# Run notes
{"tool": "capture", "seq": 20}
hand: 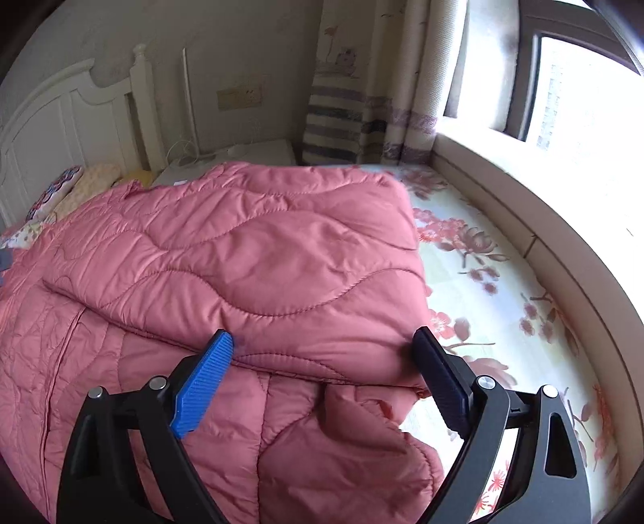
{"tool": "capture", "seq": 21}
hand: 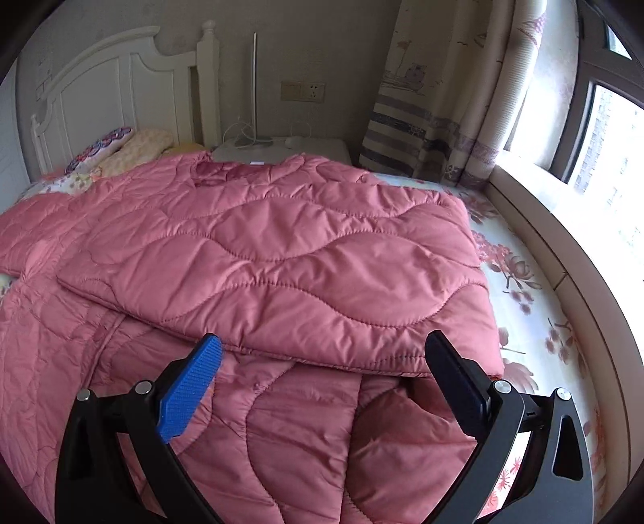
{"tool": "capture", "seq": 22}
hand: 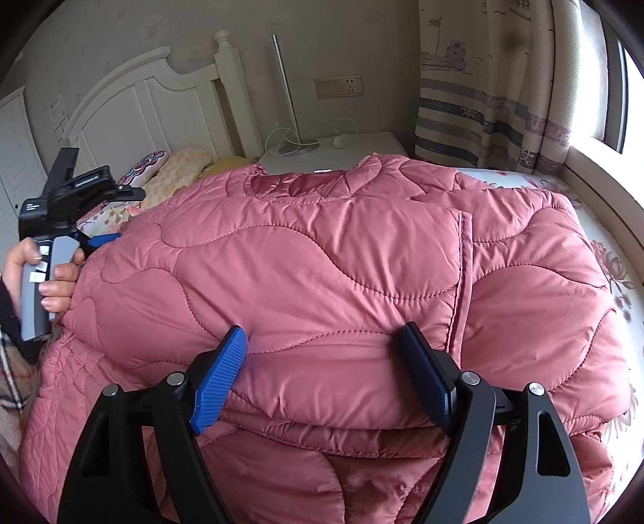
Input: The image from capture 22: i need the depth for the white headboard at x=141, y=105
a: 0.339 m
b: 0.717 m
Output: b
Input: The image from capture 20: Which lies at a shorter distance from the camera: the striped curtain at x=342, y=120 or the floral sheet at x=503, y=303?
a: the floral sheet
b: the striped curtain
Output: a
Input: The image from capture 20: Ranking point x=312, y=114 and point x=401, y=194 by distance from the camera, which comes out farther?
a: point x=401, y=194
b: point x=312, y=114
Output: b
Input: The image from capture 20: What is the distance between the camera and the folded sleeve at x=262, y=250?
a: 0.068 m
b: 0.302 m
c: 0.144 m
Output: c
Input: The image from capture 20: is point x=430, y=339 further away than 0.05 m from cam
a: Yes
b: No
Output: a
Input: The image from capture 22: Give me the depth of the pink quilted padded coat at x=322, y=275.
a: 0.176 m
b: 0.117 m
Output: b
